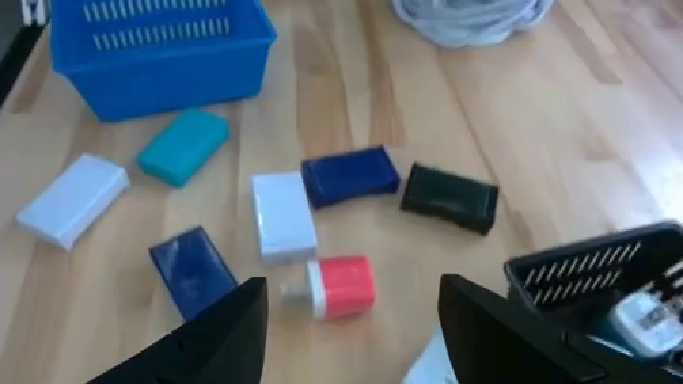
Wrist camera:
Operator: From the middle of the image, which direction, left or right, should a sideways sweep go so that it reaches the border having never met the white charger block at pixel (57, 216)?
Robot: right
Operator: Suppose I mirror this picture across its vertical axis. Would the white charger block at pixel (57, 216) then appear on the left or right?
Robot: right
